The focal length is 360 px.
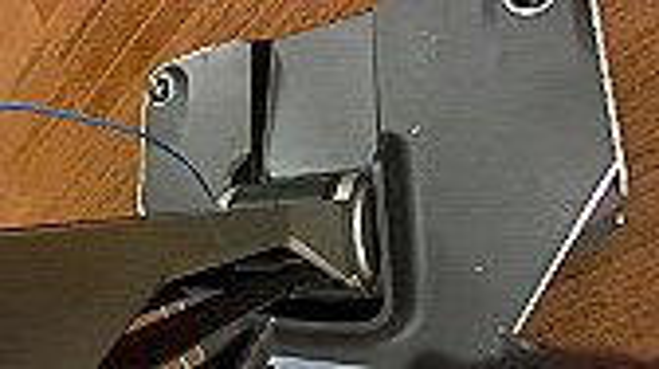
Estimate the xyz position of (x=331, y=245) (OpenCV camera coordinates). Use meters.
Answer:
(0.002, 0.053, 0.306)

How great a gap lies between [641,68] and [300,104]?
0.508m

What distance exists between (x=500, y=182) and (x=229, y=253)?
287mm

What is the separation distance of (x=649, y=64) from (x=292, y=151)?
0.530 metres

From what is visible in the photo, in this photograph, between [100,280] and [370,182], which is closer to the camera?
[100,280]

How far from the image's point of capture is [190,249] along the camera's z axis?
173 mm

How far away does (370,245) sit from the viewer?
35.4 cm

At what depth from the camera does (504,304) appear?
0.343m

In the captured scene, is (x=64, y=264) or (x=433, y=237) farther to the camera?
(x=433, y=237)

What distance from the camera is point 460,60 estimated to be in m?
0.396

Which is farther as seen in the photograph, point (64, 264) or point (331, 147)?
point (331, 147)

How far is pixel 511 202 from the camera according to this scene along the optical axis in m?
0.357

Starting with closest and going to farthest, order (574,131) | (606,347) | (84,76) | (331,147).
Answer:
(574,131)
(331,147)
(606,347)
(84,76)

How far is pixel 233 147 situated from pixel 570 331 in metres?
0.604

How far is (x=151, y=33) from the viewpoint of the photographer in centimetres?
99.0

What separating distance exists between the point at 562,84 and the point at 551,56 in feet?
0.105

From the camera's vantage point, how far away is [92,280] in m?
0.131

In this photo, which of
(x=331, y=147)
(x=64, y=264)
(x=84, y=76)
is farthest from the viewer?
(x=84, y=76)

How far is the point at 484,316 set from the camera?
0.348m

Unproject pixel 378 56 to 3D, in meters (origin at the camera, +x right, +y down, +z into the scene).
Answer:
(0.062, -0.158, 0.438)

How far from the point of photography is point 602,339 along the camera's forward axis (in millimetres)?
552

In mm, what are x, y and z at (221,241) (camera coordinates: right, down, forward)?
(-59, 31, 195)

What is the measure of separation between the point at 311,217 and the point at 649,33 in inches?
22.90
